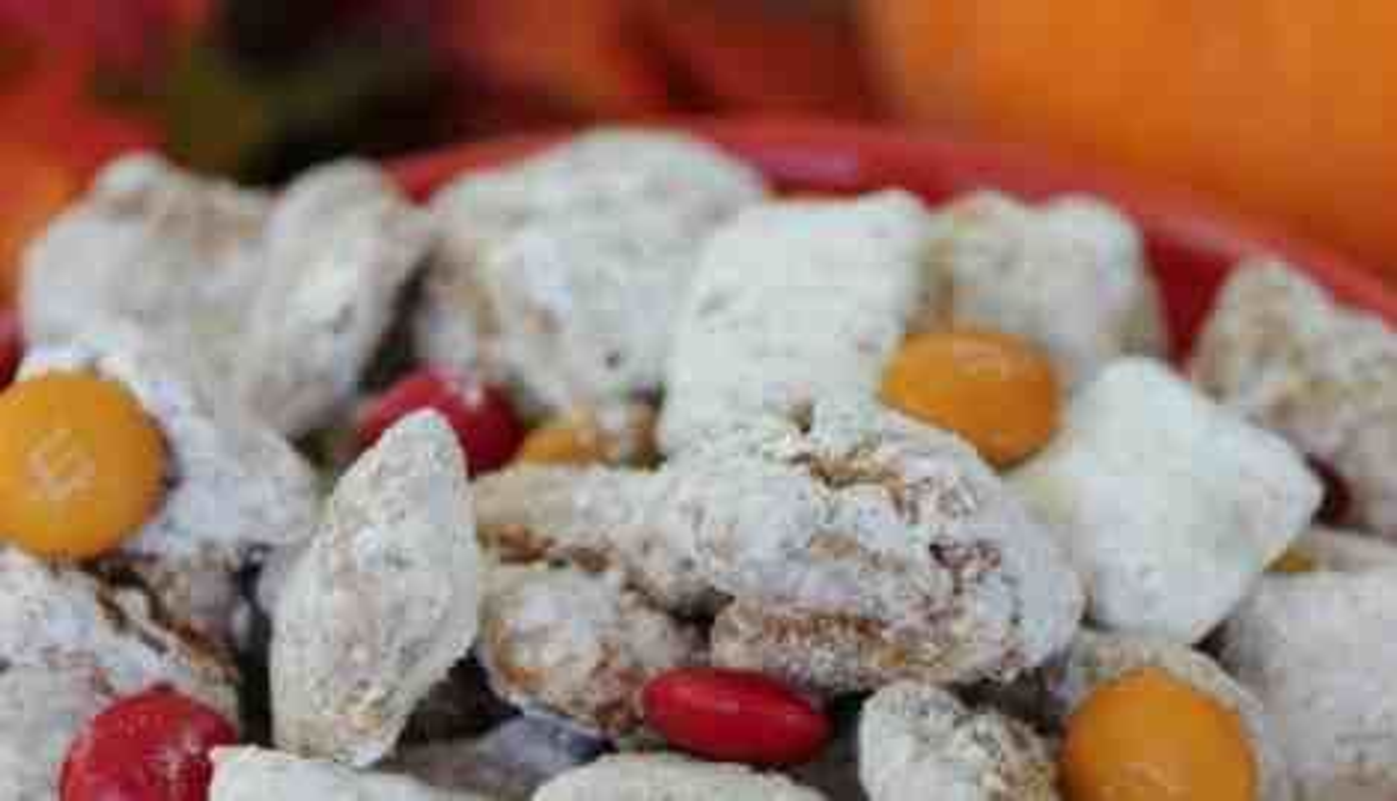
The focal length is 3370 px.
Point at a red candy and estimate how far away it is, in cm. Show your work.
Position in the image: (734, 716)
Edge pixels: (641, 698), (826, 736)
Size in the image = sqrt((826 - 641)**2 + (736 - 698)**2) = 189 px
Actual size ~ 1.3 cm
Distance from the camera = focal length * actual size / size in the image = 3370 * 1.3 / 189 = 23.2 cm
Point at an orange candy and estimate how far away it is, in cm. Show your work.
Position in the image: (1157, 745)
Edge pixels: (1067, 736), (1252, 754)
Size in the image = sqrt((1252 - 1067)**2 + (754 - 736)**2) = 186 px
Actual size ~ 1.3 cm
Distance from the camera = focal length * actual size / size in the image = 3370 * 1.3 / 186 = 23.6 cm
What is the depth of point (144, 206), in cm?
30.5
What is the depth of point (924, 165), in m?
0.32
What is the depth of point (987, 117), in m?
0.34
